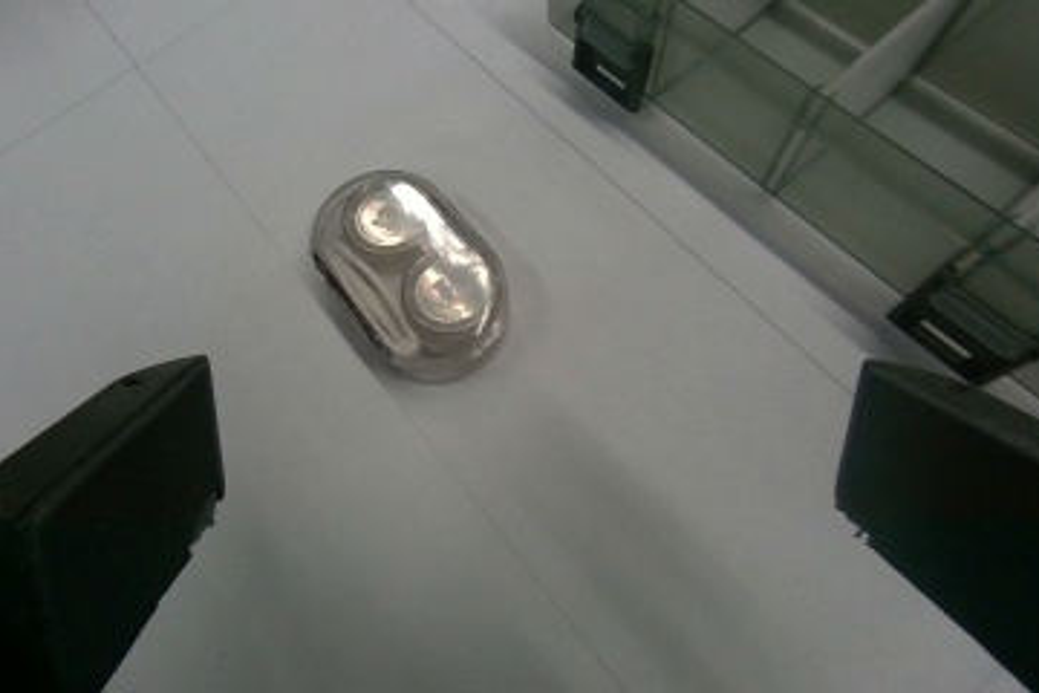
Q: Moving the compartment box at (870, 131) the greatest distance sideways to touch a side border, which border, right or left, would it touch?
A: left
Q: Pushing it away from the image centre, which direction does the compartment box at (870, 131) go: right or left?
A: right
